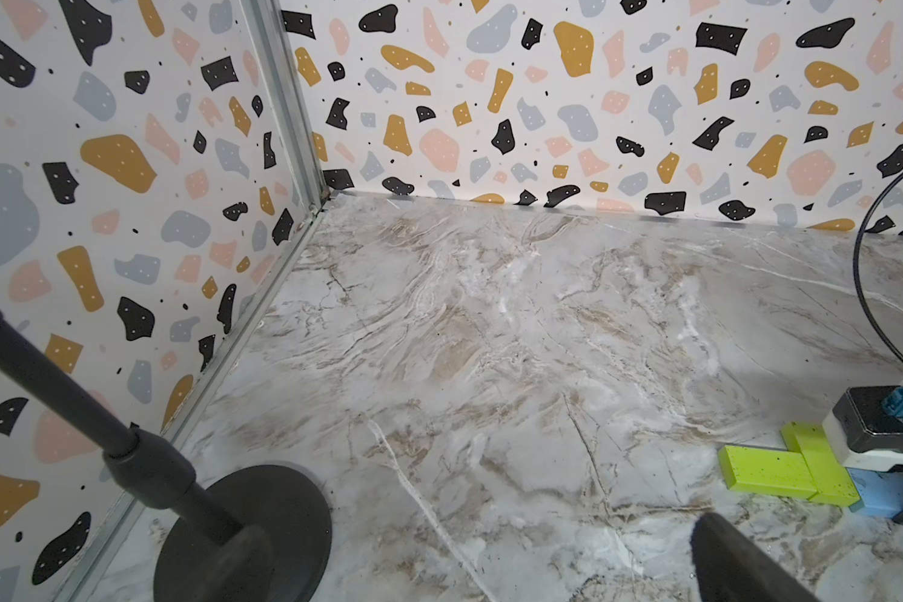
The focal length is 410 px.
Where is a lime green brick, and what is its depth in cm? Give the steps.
Pixel: (759, 471)
Endpoints: (765, 493), (770, 450)
Size in the image = √((770 - 765)² + (493 - 450)²) = 43 px
Real size ≈ 3.3 cm
Depth = focal length · real size / size in the image = 410 · 3.3 / 43 = 31.5 cm
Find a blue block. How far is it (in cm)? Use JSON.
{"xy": [892, 491], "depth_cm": 30.1}
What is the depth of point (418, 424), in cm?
35.2
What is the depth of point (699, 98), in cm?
47.2
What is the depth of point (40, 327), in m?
0.288
